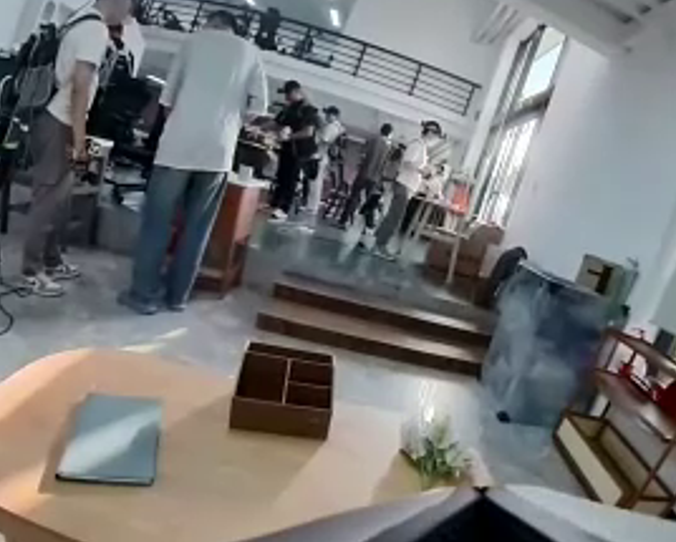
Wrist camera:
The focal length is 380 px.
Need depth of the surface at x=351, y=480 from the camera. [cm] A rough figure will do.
63 cm.
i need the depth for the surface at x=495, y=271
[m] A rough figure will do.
2.80 m.
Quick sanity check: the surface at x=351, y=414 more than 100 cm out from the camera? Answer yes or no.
No.
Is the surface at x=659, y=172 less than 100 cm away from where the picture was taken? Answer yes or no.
No.
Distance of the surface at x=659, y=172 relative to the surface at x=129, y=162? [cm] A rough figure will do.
395 cm.
